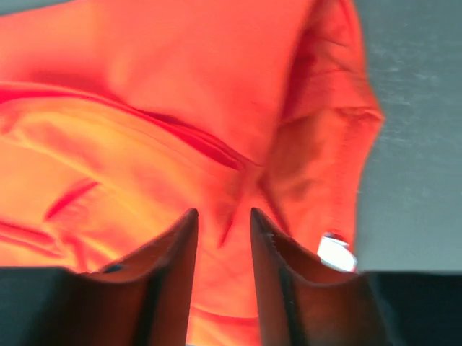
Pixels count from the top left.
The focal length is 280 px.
- If the end effector travels 5 centimeters straight along where it's pointed, does it stop short of the orange cloth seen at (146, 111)? Return a boolean.
- False
- I'm aiming for the orange cloth: left or right from here?
- Left
